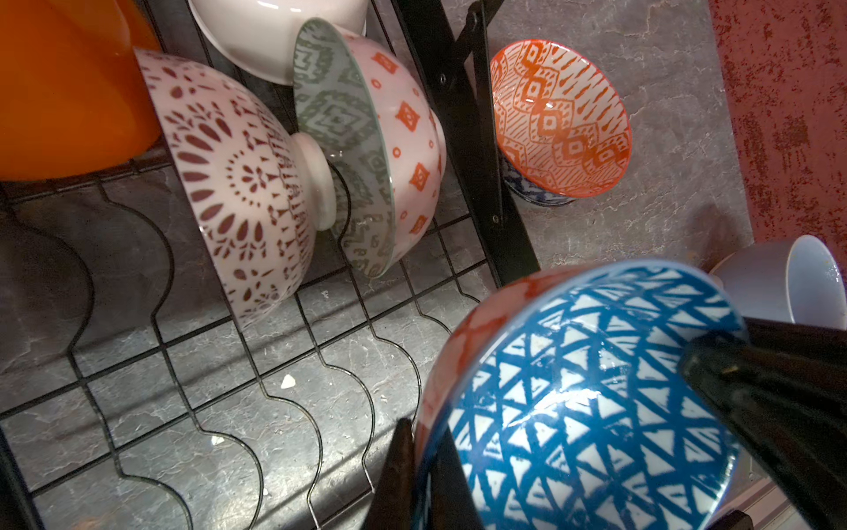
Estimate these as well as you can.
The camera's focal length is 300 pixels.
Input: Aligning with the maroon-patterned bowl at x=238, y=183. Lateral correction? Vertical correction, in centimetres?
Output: left: 6.0, then up: 6.5
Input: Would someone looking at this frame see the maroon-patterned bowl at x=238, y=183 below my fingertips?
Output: no
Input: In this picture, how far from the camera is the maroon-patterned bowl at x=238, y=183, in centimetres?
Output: 10.0
